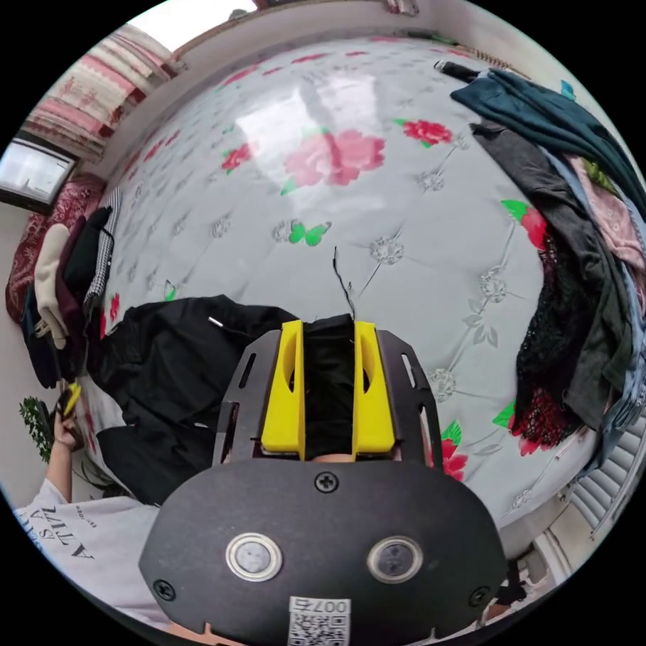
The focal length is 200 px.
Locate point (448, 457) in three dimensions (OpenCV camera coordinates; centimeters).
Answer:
(11.6, 12.2, 13.6)

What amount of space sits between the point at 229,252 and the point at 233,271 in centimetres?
2.7

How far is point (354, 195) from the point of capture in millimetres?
185

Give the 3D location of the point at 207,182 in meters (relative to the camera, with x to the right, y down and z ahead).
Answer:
(-0.193, -0.238, 0.251)

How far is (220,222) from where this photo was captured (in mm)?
226

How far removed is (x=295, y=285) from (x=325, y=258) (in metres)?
0.04

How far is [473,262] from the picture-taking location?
0.492 ft

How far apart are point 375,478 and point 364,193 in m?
0.23

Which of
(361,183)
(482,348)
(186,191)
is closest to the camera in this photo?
(482,348)

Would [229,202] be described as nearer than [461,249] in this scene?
No

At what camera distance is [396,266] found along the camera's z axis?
16.8cm

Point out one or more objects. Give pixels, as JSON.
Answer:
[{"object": "loose black thread", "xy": [340, 278]}, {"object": "pants", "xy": [170, 364]}]

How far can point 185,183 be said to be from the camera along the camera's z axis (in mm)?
273

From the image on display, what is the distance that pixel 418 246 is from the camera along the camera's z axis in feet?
0.54

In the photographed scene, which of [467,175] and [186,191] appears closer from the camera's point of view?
[467,175]

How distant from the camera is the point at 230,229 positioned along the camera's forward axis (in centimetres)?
22.0

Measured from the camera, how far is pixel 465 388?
141 millimetres

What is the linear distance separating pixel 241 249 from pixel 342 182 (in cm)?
13.8
